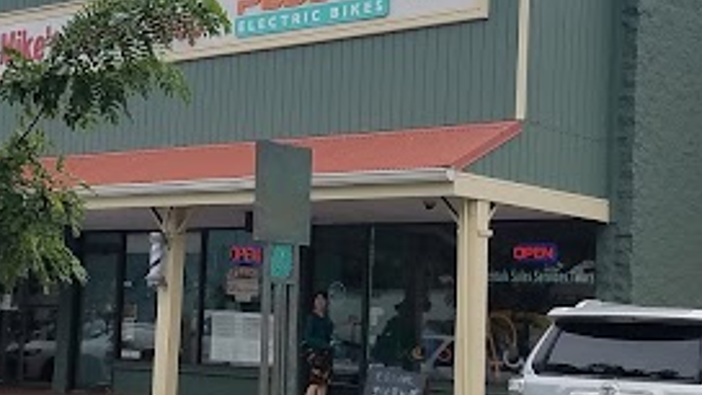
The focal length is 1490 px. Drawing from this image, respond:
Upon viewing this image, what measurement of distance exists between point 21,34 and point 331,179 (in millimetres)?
8185

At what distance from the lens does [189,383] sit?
21273 mm

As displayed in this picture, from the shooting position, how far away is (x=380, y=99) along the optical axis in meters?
18.3

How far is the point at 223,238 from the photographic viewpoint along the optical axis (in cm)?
2140

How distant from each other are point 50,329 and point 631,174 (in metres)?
10.3

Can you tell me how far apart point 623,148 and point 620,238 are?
1090 millimetres

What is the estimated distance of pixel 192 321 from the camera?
70.9 ft

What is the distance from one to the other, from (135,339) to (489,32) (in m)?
8.22

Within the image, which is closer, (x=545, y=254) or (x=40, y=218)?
(x=40, y=218)

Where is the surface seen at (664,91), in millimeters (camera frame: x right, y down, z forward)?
(3806, -1296, 18639)

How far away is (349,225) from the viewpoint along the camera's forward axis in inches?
791

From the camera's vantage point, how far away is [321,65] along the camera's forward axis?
1897 centimetres

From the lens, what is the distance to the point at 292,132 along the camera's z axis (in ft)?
62.8

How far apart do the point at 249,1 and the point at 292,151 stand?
6.96m

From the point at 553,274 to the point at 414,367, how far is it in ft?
6.98

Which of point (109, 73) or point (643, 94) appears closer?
point (109, 73)

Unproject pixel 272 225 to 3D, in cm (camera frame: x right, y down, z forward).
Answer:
(-69, 25, 1303)

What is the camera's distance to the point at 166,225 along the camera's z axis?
18613 millimetres

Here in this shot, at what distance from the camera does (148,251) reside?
2265cm

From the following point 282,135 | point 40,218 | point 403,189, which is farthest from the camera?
point 282,135

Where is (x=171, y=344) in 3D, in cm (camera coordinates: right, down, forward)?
(-223, 183, 1851)

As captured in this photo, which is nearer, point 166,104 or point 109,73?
point 109,73

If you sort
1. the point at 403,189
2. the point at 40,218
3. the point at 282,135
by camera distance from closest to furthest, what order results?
the point at 40,218 → the point at 403,189 → the point at 282,135
